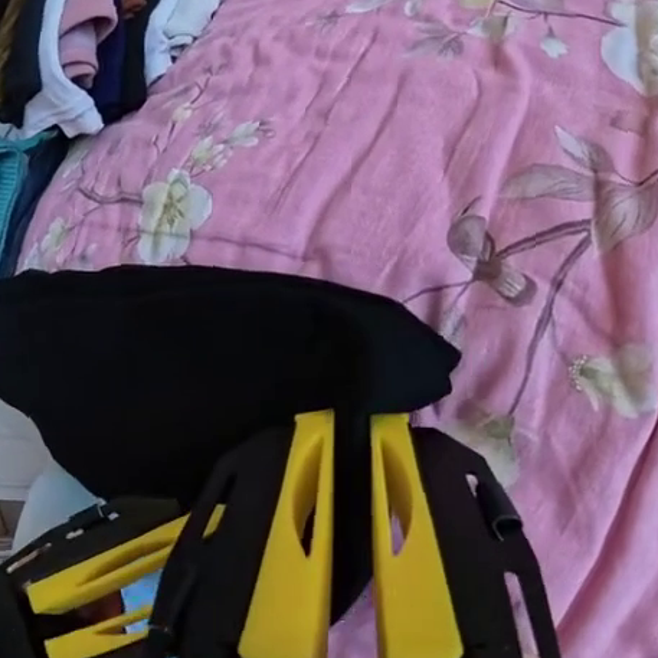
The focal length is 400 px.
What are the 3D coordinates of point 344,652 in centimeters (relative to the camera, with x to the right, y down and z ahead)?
(0.6, 14.8, 14.6)

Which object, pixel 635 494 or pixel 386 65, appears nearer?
pixel 635 494

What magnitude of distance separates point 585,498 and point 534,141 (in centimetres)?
17.3

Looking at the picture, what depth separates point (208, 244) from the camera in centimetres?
26.6

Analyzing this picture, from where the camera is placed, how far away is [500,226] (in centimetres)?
17.5

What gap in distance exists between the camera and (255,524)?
7.4 cm

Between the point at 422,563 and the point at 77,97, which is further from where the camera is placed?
the point at 77,97

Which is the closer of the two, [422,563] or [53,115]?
[422,563]

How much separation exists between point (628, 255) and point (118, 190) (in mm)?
404

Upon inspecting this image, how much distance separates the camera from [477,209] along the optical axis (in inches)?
7.26

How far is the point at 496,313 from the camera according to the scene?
0.162 m

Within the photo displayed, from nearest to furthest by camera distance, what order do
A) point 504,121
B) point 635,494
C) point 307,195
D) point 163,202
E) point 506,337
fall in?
point 635,494, point 506,337, point 504,121, point 307,195, point 163,202

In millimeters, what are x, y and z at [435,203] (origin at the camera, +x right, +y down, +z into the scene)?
(52, -64, 196)

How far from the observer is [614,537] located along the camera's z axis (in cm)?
11.0

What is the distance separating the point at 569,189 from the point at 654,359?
8.8 centimetres

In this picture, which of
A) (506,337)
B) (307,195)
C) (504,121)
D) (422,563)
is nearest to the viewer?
(422,563)

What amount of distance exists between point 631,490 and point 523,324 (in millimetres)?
78

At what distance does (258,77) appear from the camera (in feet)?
1.030

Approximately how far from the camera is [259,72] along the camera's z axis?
0.315 m

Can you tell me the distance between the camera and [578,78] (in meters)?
0.190

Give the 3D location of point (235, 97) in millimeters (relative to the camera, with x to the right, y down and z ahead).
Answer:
(-80, -199, 317)

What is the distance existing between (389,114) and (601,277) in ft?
0.527
